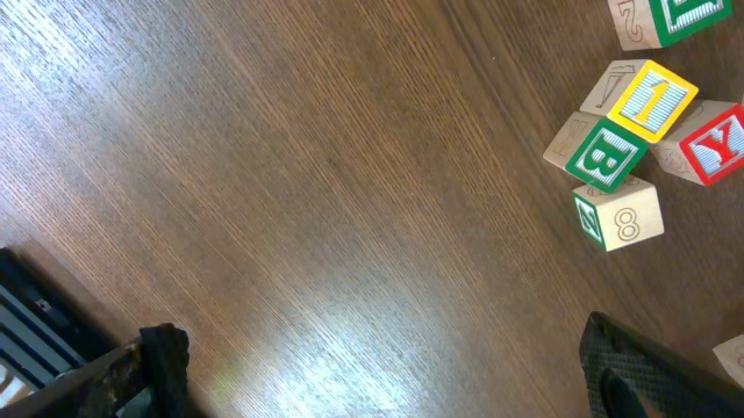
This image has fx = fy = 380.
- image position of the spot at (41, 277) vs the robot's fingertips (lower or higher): higher
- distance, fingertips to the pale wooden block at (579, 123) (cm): 17
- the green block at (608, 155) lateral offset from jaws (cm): 12 right
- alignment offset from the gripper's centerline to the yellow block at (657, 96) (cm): 14 right, 4 up
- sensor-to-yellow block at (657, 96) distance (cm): 18
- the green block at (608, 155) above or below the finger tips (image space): above
